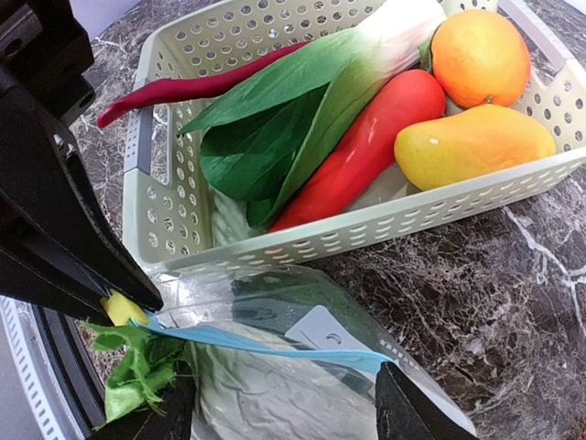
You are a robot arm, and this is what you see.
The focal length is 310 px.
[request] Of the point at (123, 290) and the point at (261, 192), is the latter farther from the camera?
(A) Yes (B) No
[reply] (A) Yes
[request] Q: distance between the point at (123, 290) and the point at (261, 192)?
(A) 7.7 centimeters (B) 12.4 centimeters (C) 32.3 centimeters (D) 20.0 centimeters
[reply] (B) 12.4 centimeters
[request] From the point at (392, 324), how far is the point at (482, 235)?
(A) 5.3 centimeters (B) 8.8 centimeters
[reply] (B) 8.8 centimeters
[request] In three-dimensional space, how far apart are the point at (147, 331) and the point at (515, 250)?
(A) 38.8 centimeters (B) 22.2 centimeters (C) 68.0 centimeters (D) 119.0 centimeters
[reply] (B) 22.2 centimeters
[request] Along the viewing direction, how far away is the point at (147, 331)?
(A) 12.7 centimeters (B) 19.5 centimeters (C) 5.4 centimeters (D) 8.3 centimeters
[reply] (D) 8.3 centimeters
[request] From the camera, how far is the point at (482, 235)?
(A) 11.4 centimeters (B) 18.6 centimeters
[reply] (B) 18.6 centimeters
